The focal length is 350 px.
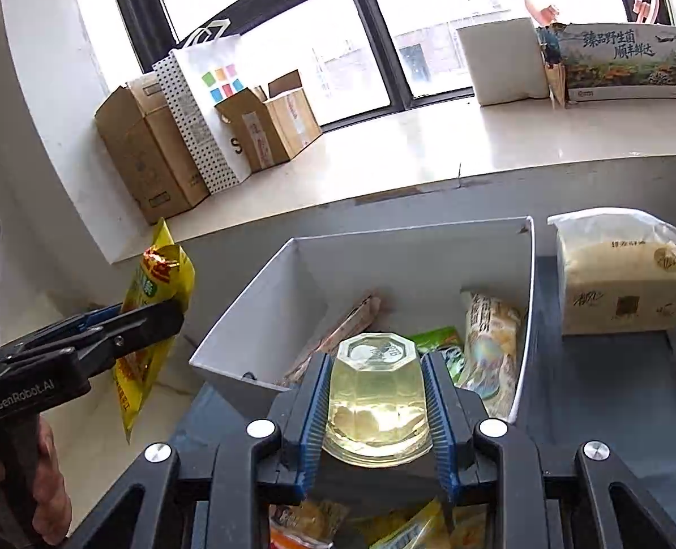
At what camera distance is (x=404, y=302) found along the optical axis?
41.1 cm

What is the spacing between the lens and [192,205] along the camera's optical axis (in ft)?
2.762

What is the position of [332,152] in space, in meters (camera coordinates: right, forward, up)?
(-0.016, 0.717, 0.261)

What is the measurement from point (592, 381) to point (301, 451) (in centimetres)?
29.7

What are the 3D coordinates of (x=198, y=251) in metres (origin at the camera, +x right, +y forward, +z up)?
(-0.270, 0.635, 0.043)

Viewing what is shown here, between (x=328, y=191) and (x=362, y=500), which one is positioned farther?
(x=328, y=191)

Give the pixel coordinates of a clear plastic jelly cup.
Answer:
(377, 395)

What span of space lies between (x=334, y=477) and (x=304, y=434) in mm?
254

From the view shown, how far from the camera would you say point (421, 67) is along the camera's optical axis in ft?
2.610

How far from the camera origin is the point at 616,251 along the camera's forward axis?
9.54 inches

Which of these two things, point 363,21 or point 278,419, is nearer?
point 278,419

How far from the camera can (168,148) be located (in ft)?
2.510

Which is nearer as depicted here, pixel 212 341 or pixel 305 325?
pixel 212 341

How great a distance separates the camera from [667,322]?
22.2 cm

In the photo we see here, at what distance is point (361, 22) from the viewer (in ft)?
2.427

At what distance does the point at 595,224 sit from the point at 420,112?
0.608m

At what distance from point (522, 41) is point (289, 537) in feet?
2.700

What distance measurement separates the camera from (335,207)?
1.540ft
